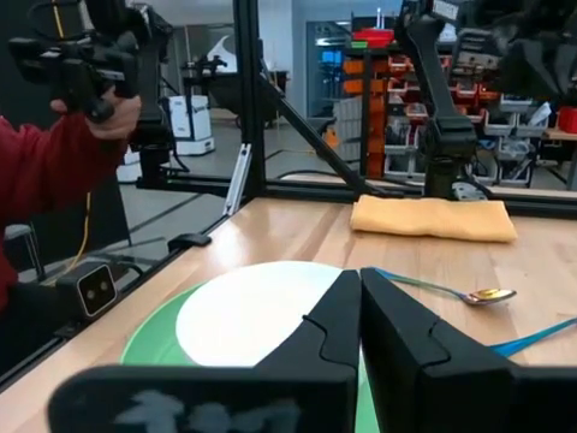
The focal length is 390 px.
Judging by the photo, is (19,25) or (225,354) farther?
(19,25)

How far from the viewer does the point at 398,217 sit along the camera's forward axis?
61.0cm

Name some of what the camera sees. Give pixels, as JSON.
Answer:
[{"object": "red sleeve", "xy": [5, 168]}]

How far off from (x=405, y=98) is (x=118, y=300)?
7.255 ft

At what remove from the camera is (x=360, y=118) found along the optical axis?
103.84 inches

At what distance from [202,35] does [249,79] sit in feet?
14.884

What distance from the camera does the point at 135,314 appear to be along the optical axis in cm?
42.4

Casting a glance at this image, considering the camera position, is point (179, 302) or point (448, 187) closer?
point (179, 302)

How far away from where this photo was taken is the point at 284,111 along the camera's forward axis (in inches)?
28.50

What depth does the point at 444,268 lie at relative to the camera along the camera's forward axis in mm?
487

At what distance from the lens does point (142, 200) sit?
11.203 ft

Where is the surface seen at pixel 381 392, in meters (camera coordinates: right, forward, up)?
(0.019, 0.078, -0.036)

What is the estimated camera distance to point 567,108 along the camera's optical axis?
1956 millimetres

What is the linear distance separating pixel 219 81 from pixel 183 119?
0.660 meters

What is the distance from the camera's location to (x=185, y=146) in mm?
4673

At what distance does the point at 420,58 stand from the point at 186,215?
2.626 metres

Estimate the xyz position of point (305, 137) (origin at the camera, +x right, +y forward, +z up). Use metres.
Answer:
(0.034, 0.727, 0.146)

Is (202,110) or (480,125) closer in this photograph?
(480,125)
